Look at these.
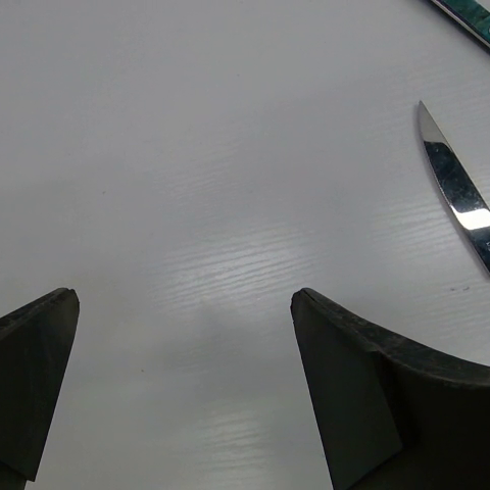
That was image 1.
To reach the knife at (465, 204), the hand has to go right.
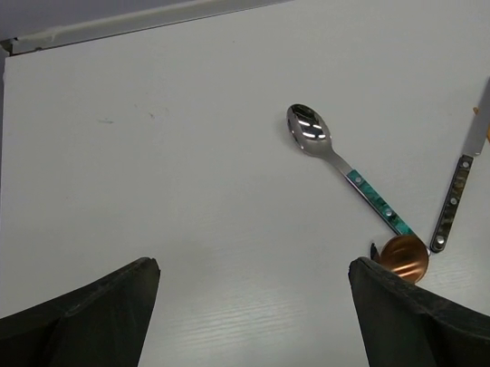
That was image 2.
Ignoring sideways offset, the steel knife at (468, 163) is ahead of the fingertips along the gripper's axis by 20 cm.
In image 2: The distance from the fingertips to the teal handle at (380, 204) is 25 cm.
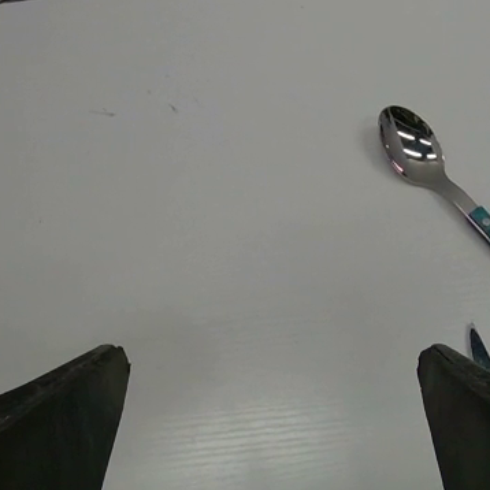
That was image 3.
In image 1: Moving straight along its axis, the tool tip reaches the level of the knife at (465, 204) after 8 cm.
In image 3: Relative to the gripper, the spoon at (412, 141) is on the right.
